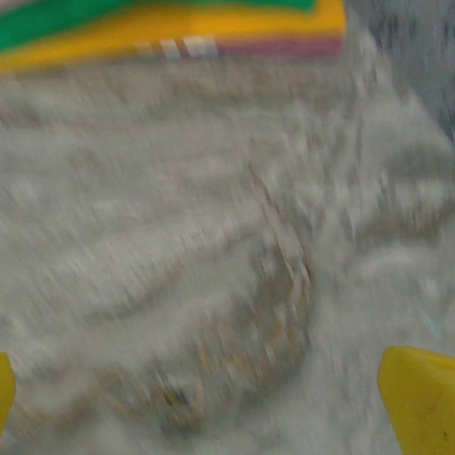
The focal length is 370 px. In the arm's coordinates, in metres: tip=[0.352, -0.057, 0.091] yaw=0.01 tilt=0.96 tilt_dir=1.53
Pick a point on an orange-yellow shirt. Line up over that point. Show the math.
Orange-yellow shirt: pixel (248, 24)
Where the gripper would land: (184, 396)
Gap right in the picture ≈ 0.039 m
Gap up in the picture ≈ 0.213 m
Picture right, in the arm's axes = (cos(yaw), sin(yaw)) = (cos(0.01), sin(0.01)) = (1.000, 0.010)
Picture up, in the arm's axes = (-sin(yaw), cos(yaw)) = (-0.010, 1.000)
Move = gap right * picture right + gap up * picture up = 0.039 * (1.000, 0.010) + 0.213 * (-0.010, 1.000) = (0.037, 0.213) m
Target = tip + move = (0.352, -0.057) + (0.037, 0.213) = (0.389, 0.156) m
Length of the move = sqrt(0.037^2 + 0.213^2) = 0.216 m
Already lined up (within 0.02 m)? 0.216 >= 0.02, so no
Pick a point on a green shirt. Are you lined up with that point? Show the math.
Green shirt: pixel (40, 28)
Where the gripper would land: (184, 396)
Gap right in the picture ≈ -0.085 m
Gap up in the picture ≈ 0.190 m
Picture right, in the arm's axes = (cos(yaw), sin(yaw)) = (cos(0.01), sin(0.01)) = (1.000, 0.010)
Picture up, in the arm's axes = (-sin(yaw), cos(yaw)) = (-0.010, 1.000)
Move = gap right * picture right + gap up * picture up = -0.085 * (1.000, 0.010) + 0.190 * (-0.010, 1.000) = (-0.087, 0.189) m
Target = tip + move = (0.352, -0.057) + (-0.087, 0.189) = (0.265, 0.132) m
Length of the move = sqrt((-0.087)^2 + 0.189^2) = 0.208 m
Lined up (within 0.02 m)? 0.208 >= 0.02, so no
